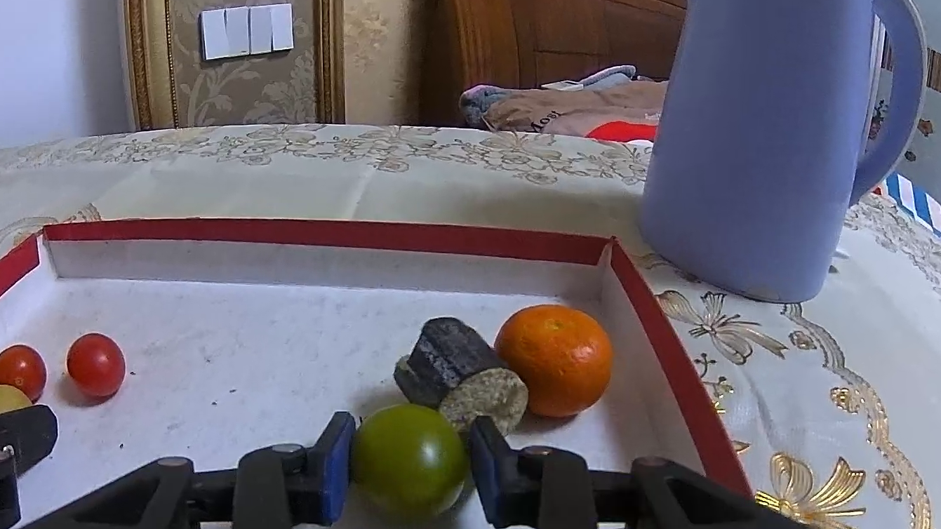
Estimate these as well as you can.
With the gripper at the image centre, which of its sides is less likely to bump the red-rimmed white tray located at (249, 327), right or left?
right
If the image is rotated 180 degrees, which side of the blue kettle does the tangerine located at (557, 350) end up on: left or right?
right
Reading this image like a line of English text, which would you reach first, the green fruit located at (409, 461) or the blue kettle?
the green fruit
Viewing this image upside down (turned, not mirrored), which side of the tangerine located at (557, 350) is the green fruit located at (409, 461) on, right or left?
right
